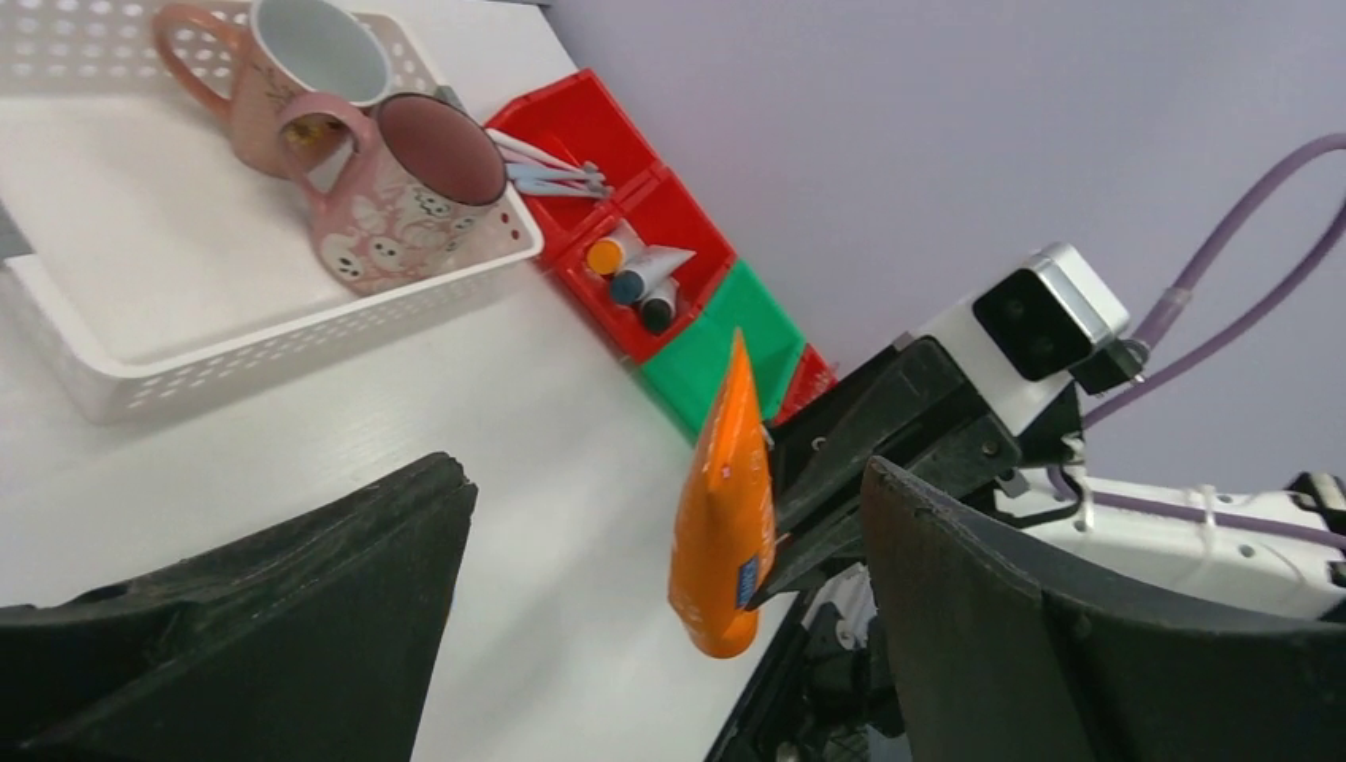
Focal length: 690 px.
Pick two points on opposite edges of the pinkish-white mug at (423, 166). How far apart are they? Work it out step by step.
True size: about 12.3 cm
Endpoints: (310, 204), (492, 144)
Size in the image = sqrt((492 - 310)^2 + (204 - 144)^2) = 192 px
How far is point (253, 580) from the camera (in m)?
0.08
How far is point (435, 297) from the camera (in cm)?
47.1
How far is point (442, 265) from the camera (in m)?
0.48
